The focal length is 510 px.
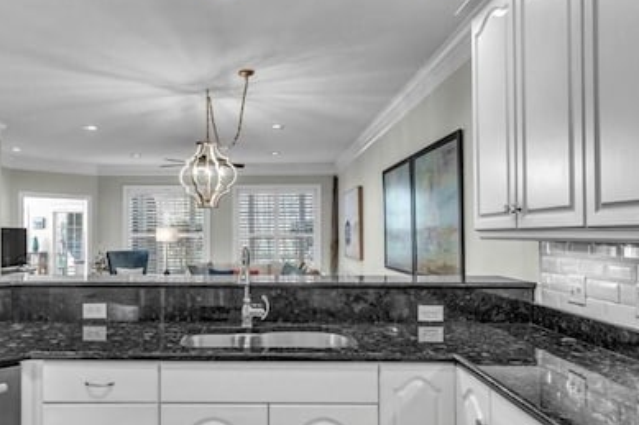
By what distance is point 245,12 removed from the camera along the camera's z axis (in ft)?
8.51

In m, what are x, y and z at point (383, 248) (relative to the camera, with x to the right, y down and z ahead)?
(0.60, 0.36, 5.19)

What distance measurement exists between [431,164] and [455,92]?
1.92 ft

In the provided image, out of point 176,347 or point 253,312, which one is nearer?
point 176,347

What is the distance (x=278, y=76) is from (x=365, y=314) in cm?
199

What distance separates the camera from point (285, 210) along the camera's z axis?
869cm

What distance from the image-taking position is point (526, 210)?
1741 mm

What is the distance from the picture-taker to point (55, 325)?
2.14 m

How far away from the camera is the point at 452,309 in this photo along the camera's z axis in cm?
240

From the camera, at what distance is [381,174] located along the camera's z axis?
209 inches

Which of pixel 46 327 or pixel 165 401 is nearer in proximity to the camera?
pixel 165 401

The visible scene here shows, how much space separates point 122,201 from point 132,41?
232 inches

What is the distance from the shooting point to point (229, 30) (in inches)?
111

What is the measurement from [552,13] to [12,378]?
2034 millimetres

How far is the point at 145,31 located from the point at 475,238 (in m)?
2.22

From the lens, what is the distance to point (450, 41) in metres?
3.12

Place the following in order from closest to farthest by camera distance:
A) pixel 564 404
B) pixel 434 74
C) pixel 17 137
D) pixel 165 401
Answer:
pixel 564 404 → pixel 165 401 → pixel 434 74 → pixel 17 137

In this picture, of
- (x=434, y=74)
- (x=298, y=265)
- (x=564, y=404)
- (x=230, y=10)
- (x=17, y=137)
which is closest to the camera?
(x=564, y=404)

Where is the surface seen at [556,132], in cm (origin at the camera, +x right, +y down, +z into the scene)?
(66, -23, 158)

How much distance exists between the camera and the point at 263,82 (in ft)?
12.5

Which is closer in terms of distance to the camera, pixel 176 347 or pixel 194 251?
pixel 176 347

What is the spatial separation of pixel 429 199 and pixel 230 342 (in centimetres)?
203

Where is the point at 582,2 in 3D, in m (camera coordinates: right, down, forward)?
(0.67, -0.54, 1.46)
